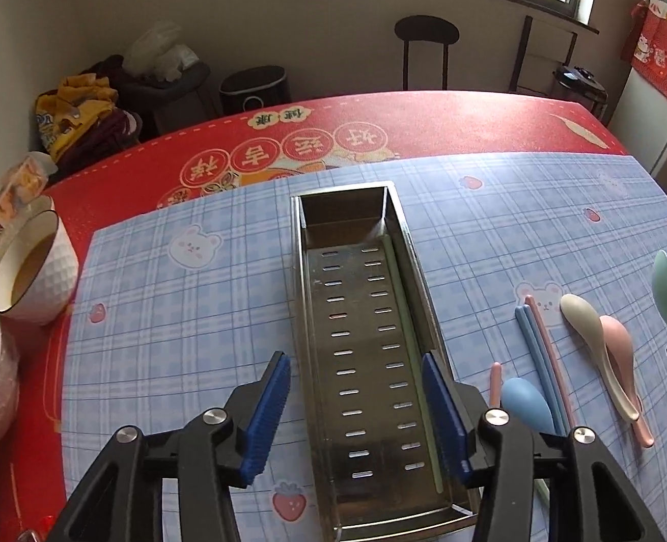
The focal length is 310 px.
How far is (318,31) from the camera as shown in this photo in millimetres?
896

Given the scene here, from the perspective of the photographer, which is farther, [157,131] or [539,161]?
[157,131]

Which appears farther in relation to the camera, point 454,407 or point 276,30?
point 276,30

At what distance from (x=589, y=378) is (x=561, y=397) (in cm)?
4.3

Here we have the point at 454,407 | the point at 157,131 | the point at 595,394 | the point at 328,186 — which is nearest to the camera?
the point at 454,407

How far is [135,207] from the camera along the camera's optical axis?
0.36 metres

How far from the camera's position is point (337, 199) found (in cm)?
28.8

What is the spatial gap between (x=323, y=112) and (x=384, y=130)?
109 mm

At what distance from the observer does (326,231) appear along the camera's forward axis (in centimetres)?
30.8

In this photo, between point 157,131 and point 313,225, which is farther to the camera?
point 157,131

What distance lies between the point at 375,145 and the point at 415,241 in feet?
0.55

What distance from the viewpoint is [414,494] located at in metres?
0.17

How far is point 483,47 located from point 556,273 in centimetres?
129.6

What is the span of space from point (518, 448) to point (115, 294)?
0.36 meters

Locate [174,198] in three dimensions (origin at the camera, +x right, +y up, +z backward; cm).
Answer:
(-20.6, 9.3, -36.0)

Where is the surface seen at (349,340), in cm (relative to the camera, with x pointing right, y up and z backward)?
(1.2, -5.4, -24.4)

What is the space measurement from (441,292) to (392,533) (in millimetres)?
197

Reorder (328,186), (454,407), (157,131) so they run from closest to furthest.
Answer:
(454,407)
(328,186)
(157,131)

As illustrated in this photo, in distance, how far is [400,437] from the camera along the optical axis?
0.652ft

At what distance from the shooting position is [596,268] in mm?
262

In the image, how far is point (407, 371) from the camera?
0.23m

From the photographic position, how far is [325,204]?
0.954ft

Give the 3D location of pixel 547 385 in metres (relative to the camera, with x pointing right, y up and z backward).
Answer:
(0.174, -0.094, -0.200)
